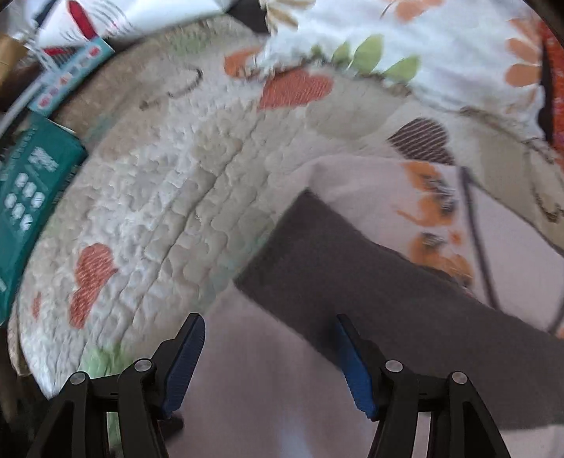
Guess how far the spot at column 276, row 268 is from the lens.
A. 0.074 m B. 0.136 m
B

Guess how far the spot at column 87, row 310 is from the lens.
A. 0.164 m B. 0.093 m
A

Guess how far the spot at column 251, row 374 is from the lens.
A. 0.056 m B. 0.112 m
B

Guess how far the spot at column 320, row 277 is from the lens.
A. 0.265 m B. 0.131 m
B

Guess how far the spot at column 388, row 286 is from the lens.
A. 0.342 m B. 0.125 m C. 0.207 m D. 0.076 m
B

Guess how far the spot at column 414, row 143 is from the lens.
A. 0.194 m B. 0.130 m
A

